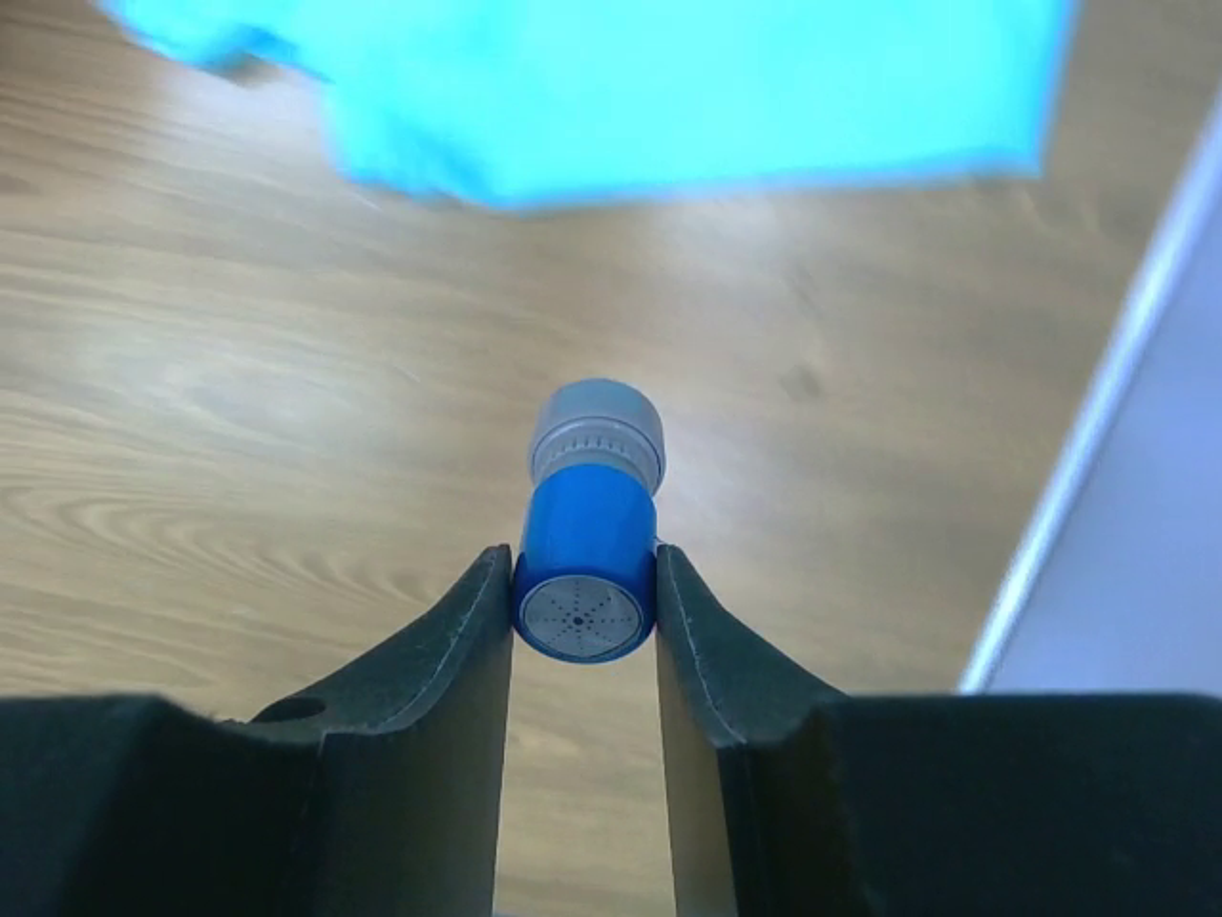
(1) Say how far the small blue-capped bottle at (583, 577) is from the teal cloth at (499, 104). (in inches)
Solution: Around 7.9 inches.
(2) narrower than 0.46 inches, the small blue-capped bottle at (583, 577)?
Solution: No.
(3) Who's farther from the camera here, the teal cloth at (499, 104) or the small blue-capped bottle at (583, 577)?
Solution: The more distant is the teal cloth.
